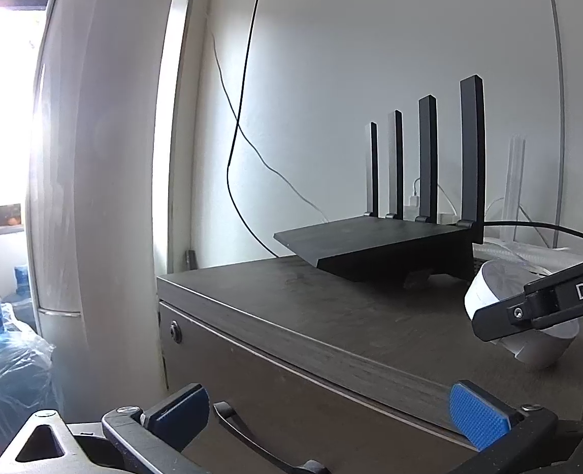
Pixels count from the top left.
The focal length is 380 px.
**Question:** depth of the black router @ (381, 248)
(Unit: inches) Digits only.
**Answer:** 12.4

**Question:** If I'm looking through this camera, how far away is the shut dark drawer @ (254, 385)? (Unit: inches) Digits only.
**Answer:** 10.8

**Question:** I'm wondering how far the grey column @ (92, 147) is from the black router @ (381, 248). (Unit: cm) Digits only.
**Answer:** 73.9

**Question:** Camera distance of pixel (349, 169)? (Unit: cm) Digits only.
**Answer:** 76.7

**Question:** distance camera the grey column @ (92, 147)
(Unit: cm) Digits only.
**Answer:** 77.0

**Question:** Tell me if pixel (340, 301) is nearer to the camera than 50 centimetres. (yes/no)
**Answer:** Yes.

